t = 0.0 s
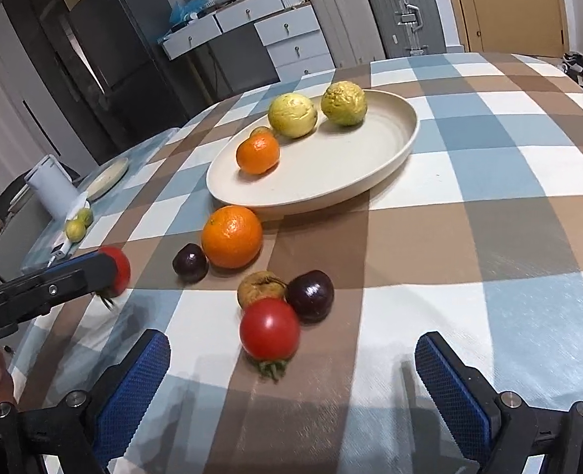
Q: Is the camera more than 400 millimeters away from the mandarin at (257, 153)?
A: No
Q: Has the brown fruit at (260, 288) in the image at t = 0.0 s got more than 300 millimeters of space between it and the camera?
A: No
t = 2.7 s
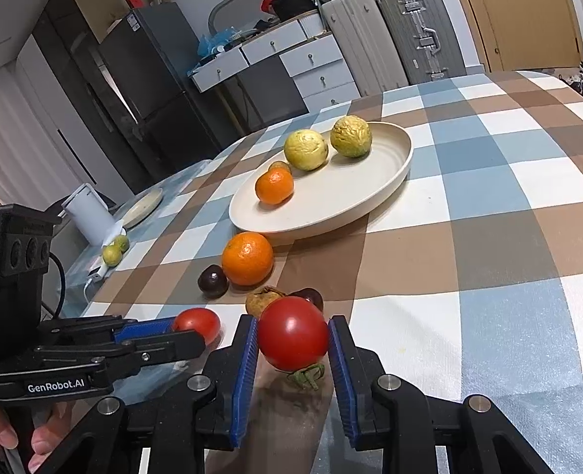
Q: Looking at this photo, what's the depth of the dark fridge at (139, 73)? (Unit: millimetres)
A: About 1814 millimeters
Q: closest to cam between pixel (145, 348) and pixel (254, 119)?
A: Pixel (145, 348)
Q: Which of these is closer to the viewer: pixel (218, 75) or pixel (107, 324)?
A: Pixel (107, 324)
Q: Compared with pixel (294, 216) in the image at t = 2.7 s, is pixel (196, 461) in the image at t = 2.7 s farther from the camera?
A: No
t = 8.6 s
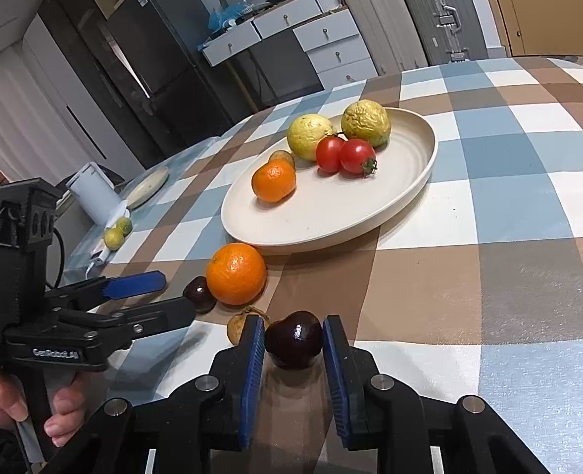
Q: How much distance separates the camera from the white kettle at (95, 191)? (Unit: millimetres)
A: About 962 millimeters
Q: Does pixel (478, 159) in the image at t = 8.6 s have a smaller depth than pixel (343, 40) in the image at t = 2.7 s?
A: Yes
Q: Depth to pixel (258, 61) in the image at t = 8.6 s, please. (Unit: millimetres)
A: About 2080 millimeters
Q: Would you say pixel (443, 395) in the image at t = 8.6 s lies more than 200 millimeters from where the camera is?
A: No
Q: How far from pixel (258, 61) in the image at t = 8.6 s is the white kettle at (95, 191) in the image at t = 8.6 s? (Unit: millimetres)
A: About 1707 millimeters
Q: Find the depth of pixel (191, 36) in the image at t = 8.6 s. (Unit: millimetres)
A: About 1695 millimeters
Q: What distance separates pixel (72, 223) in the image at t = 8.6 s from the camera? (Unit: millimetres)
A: About 1076 millimeters
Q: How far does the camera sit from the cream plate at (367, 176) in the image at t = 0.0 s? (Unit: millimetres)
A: About 185 millimeters
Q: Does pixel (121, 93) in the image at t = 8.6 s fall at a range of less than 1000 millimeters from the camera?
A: No
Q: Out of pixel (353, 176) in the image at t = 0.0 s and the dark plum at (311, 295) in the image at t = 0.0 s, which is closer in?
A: The dark plum at (311, 295) in the image at t = 0.0 s
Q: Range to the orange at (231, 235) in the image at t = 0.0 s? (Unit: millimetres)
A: About 188 millimeters
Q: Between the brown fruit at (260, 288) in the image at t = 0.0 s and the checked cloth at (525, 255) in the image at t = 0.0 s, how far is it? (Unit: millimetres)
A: About 151 millimeters
